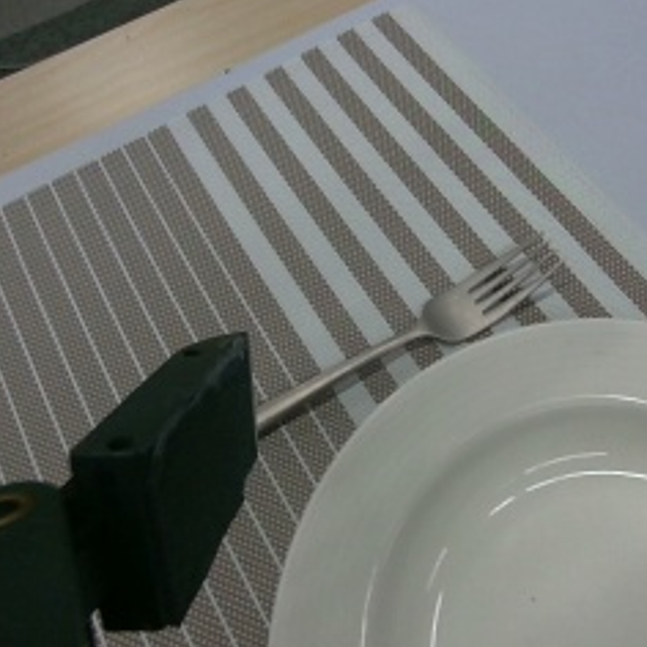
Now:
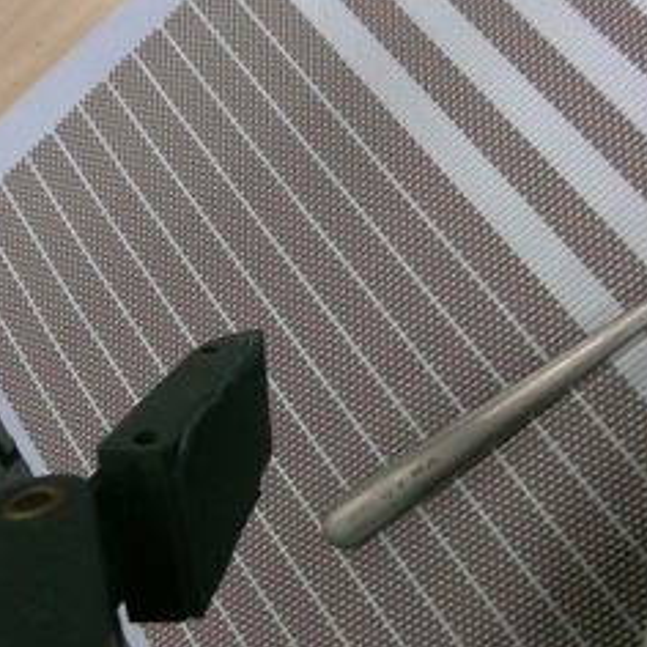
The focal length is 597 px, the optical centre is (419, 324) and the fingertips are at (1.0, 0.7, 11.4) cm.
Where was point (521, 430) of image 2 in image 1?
[273, 432]
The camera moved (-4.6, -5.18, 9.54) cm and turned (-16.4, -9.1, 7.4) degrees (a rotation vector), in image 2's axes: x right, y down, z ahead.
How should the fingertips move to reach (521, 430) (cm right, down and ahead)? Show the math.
Match in image 1: (273, 432)
Lens distortion: small
Without the rotation = (273, 432) rotated by (16.4, 9.1, -7.4) degrees = (376, 271)
Shift in y = 271 - 430 = -159 px
Pixels from centre = 271 - 324 = -53 px
Depth = (focal length · move down - pixels from centre · move ahead) / shift = (597 · (-5.18) - (-53) · 9.54) / (-159) = (-3092.46 - (-505.62)) / (-159) = -2586.84 / (-159) = 16.3 cm
Right of the camera = (x - centre x) · depth / focal length = (521 - 419) · 16.3 / 597 = 2.8 cm
Down from the camera = (y - centre y) · depth / focal length = (430 - 324) · 16.3 / 597 = 2.9 cm
From the fingertips = (right, down, depth) - fingertips = (2.8, 2.9, 16.3) - (1.0, 0.7, 11.4) = (1.8, 2.2, 4.9) cm
Would the fingertips close on that exact spot? no
